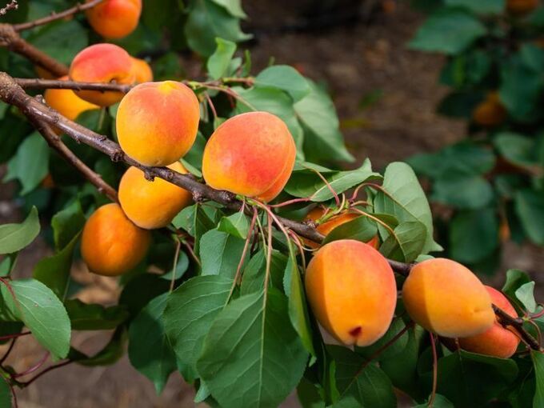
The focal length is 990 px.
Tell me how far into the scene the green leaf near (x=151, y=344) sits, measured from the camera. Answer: It's 56.1 cm away.
